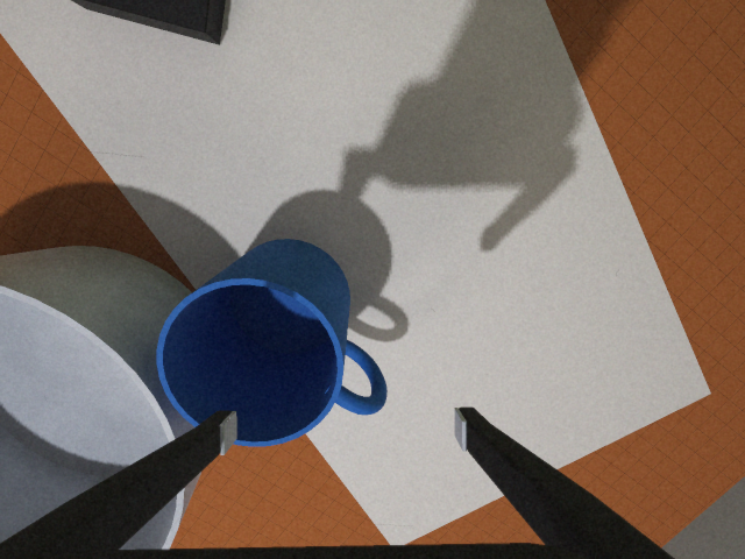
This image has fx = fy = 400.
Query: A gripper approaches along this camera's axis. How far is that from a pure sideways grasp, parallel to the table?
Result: 75 deg
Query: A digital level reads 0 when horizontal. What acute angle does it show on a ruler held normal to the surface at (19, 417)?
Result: 90 deg
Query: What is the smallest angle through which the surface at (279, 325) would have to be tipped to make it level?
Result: 0 deg
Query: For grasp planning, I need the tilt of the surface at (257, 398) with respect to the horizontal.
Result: 90 deg
